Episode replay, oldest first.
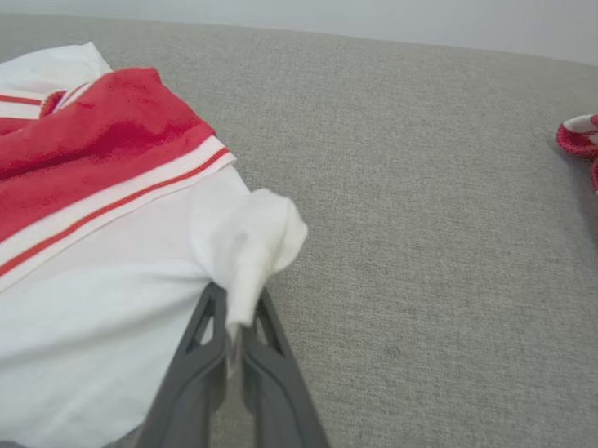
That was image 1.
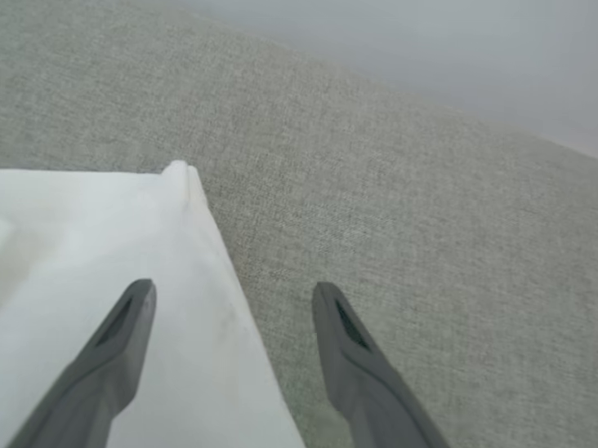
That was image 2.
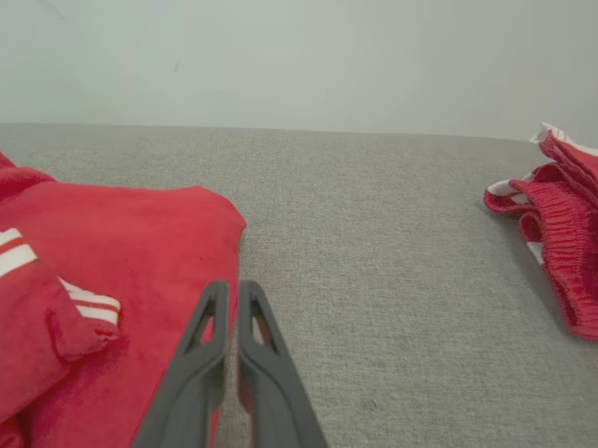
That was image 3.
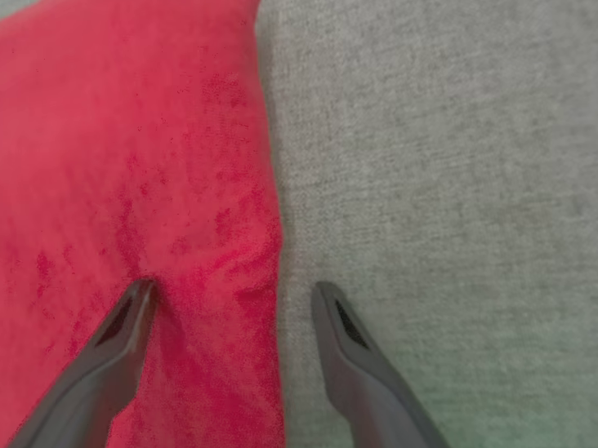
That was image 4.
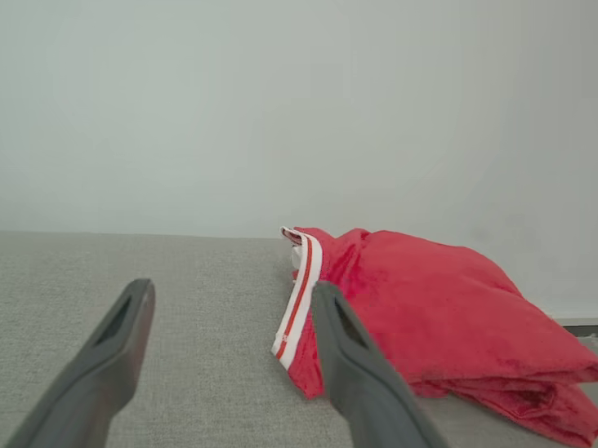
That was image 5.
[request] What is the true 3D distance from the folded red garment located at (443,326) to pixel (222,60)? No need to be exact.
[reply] 47 cm
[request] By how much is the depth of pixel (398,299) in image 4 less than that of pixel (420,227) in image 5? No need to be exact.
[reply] 72 cm
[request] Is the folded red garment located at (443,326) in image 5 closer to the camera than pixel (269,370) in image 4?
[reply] Nope
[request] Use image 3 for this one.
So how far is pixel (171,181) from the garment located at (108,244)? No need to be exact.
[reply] 13 cm
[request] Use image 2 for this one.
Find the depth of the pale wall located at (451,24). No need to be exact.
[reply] 34 cm
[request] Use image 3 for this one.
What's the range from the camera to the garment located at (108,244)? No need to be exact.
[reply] 18 cm
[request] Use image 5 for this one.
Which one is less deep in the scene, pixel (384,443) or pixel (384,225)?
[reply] Pixel (384,443)
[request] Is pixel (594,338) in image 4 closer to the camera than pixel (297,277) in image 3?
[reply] Yep
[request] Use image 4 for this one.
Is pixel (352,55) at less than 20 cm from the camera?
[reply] Yep
